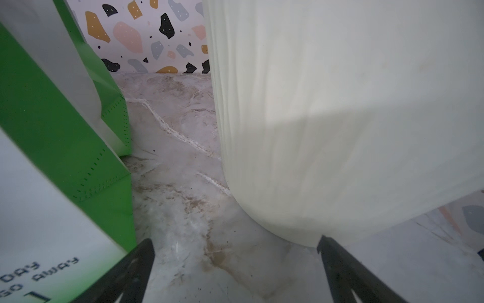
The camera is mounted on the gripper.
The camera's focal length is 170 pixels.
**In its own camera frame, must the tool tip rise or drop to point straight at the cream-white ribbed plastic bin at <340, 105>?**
Up in the wrist-cam view.

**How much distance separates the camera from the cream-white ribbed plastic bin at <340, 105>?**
About 2.4 inches.

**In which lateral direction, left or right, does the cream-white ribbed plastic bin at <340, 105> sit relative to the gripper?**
Right, judging by the image.

